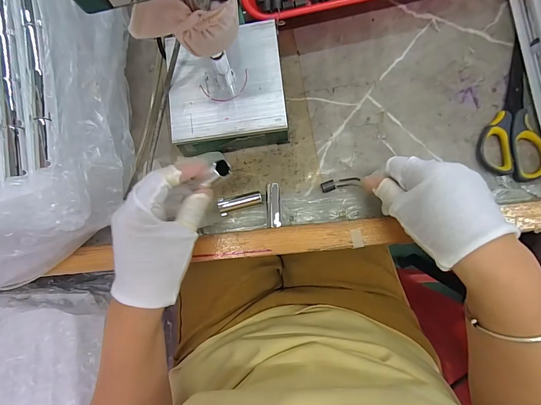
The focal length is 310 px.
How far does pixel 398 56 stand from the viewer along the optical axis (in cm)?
37.7

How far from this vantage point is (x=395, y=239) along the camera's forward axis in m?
0.334

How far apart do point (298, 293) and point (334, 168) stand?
0.170 meters

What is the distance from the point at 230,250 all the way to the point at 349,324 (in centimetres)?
16.1

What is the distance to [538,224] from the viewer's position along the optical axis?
1.097 feet

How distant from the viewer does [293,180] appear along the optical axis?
0.362m

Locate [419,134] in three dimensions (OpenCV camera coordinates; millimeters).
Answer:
(162, -75, 368)

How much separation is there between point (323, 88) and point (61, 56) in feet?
0.901

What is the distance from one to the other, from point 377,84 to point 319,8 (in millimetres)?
111

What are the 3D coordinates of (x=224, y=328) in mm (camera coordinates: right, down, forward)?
(-60, 162, 398)

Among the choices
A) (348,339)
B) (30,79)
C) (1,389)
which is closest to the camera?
(30,79)

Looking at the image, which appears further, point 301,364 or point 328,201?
point 328,201

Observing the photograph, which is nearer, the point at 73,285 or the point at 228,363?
the point at 228,363

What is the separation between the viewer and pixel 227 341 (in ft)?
1.202

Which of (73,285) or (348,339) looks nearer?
(348,339)

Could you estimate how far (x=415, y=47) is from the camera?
377mm

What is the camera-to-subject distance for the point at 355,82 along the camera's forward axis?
0.375 metres

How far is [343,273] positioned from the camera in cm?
42.5

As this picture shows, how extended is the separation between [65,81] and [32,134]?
0.058 metres

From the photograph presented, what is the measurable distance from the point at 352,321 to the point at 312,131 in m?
0.224

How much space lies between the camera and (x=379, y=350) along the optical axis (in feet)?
1.078

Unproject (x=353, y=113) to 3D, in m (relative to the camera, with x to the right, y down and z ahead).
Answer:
(0.093, -0.102, 0.372)

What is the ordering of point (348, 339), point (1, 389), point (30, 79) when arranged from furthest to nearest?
point (1, 389) > point (348, 339) > point (30, 79)
